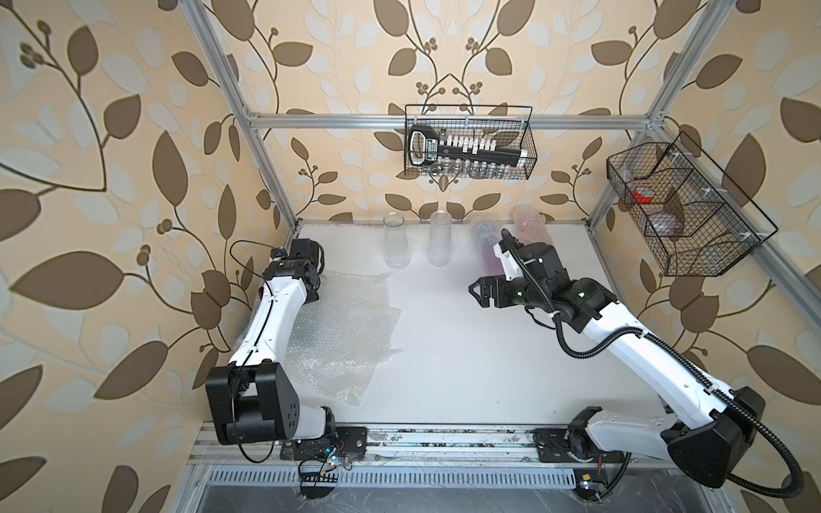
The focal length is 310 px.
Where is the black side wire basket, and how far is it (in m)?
(676, 197), 0.816 m
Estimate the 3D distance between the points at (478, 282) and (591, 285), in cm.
22.4
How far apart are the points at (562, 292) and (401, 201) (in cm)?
77.8
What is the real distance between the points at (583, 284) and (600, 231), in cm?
84.6
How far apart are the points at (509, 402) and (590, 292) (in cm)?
44.8
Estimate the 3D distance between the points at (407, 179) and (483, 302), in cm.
60.8
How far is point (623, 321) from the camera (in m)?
0.480
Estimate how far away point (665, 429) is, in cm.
48.3
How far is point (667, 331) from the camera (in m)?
0.891
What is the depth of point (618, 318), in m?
0.485
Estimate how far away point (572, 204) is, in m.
1.199
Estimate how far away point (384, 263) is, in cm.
109.6
